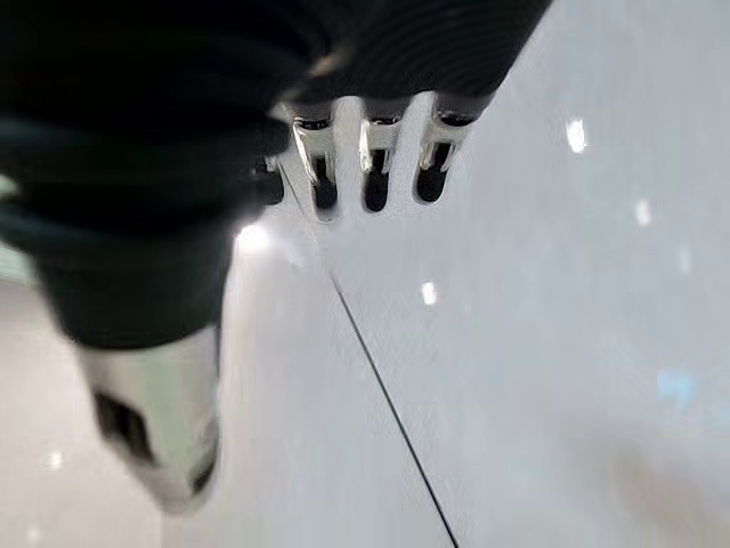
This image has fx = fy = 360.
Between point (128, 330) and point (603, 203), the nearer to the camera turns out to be point (128, 330).
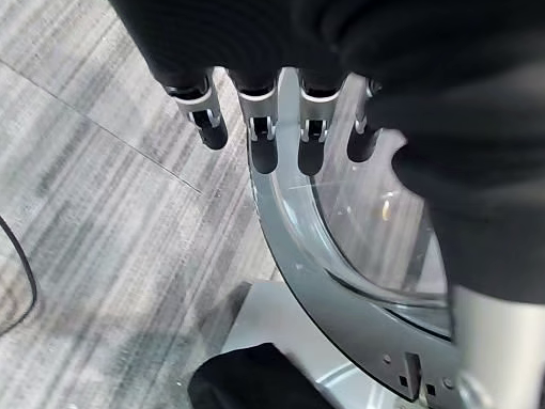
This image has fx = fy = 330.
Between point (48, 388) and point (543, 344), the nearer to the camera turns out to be point (543, 344).
